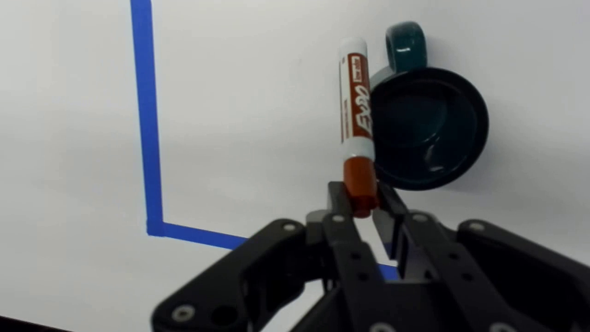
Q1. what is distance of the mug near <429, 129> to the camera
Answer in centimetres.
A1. About 34.1 cm from the camera.

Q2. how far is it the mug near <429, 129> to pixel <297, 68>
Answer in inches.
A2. Around 5.9 in, point to point.

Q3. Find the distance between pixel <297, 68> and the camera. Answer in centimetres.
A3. Looks like 35.2 cm.

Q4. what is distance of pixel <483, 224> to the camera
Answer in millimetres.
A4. 120 mm.

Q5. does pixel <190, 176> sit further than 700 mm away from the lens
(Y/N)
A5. N

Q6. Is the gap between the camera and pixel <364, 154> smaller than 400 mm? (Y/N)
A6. Y

